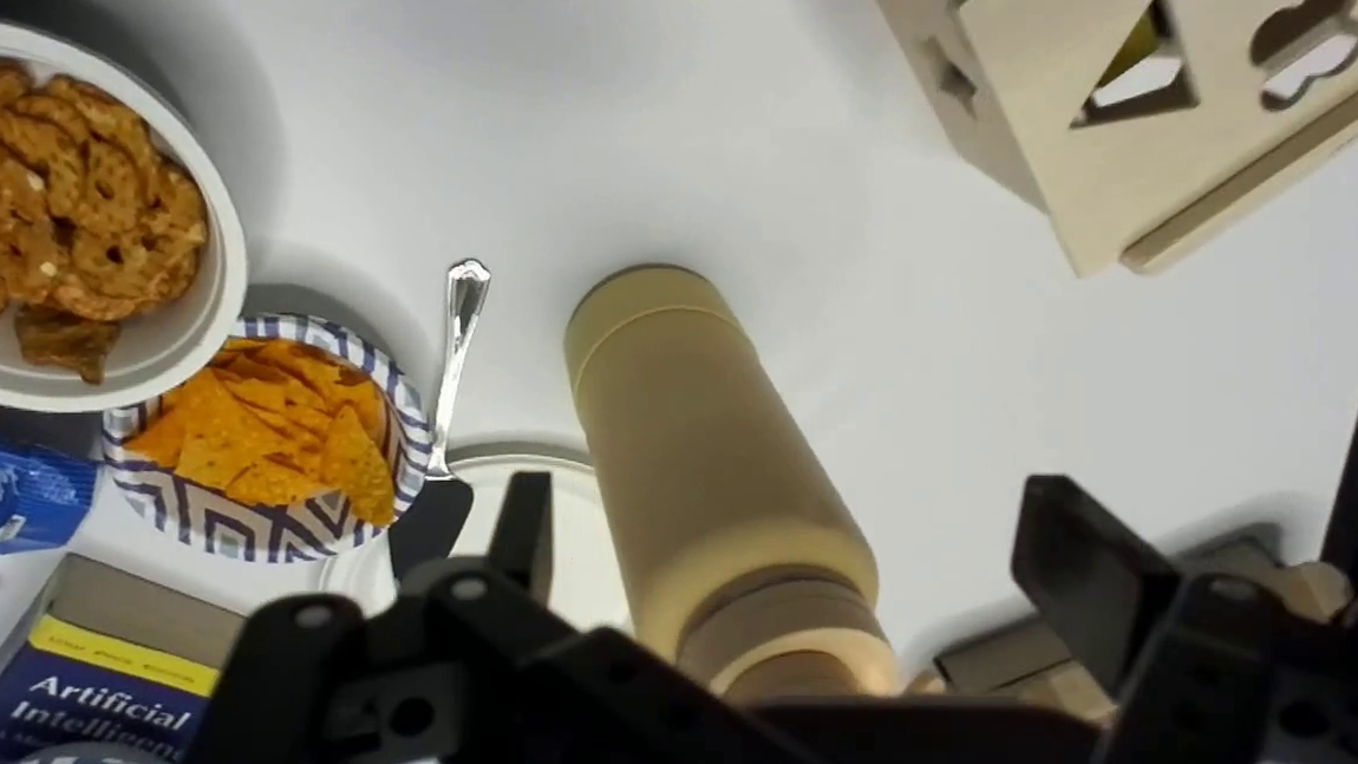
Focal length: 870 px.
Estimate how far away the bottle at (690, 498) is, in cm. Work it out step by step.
True size ~ 8.5 cm
Edge pixels: (608, 520), (821, 465)
Size in the image = sqrt((821 - 608)**2 + (520 - 465)**2) = 220 px
Depth = focal length * true size / size in the image = 870 * 8.5 / 220 = 33.6 cm
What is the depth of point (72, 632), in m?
0.456
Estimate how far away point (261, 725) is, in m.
0.089
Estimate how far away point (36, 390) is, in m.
0.359
